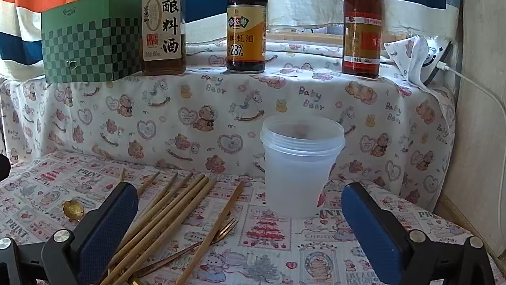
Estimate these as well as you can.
Prompt: Give me the width of the translucent plastic cup, please.
A) 7.4 centimeters B) 15.1 centimeters
Response: A)

Prompt: What's the z-distance of the gold spoon from the camera?
A) 12.1 centimeters B) 22.0 centimeters
Response: B)

Prompt: What's the z-distance of the gold fork from the camera?
A) 23.4 centimeters B) 11.9 centimeters C) 45.9 centimeters D) 6.1 centimeters
Response: A)

